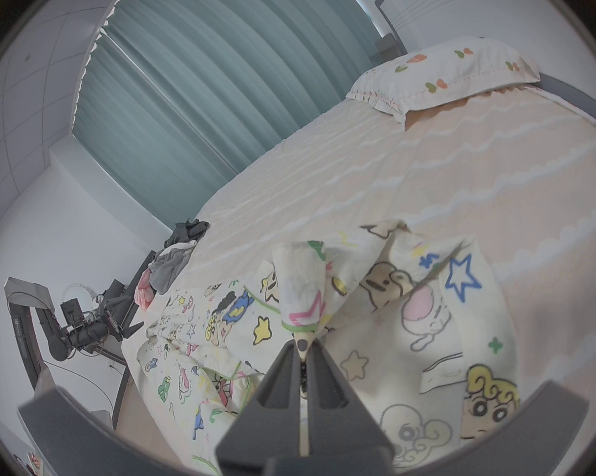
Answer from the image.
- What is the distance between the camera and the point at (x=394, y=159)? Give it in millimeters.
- Maybe 226 mm.
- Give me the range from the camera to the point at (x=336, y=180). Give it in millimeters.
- 285 mm.
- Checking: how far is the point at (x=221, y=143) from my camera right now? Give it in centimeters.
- 146.9 cm.
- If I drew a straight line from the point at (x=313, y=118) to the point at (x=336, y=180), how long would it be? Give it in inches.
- Best guess: 50.9 in.
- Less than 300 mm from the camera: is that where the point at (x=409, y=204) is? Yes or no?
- yes
